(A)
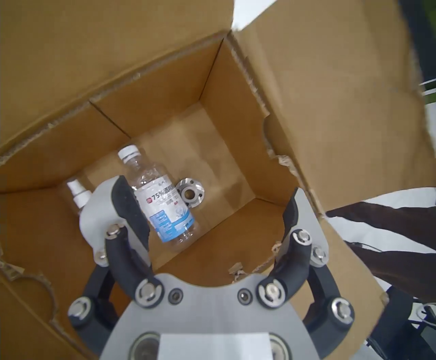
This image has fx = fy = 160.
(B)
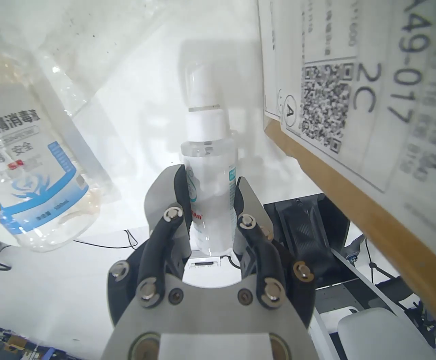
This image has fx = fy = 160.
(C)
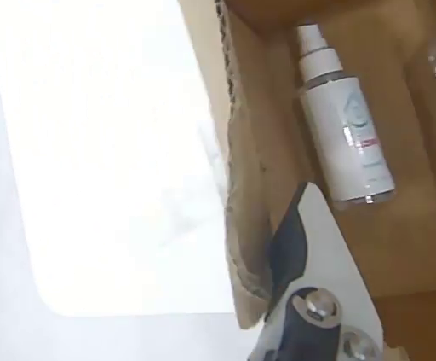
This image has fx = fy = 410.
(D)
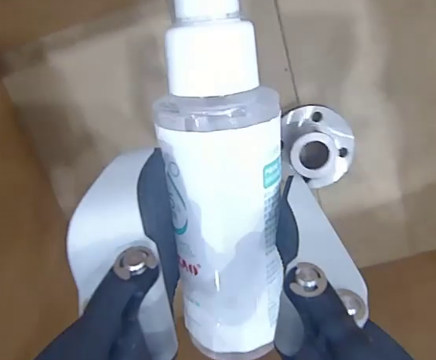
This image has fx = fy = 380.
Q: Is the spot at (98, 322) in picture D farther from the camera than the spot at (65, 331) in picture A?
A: No.
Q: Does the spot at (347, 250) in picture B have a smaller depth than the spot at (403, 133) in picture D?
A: No.
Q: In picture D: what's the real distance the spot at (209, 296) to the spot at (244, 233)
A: 0.026 m.
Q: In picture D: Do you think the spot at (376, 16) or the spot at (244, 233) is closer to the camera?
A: The spot at (244, 233).
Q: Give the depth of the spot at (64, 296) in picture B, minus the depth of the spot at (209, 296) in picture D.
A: 1.425 m.
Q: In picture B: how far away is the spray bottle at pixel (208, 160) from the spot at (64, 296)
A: 2.442 m.
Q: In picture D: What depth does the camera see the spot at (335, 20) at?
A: 0.226 m.
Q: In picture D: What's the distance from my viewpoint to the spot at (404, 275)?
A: 0.260 m.
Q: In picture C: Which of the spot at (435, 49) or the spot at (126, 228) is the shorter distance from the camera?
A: The spot at (435, 49).
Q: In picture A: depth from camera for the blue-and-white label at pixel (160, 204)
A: 0.241 m.
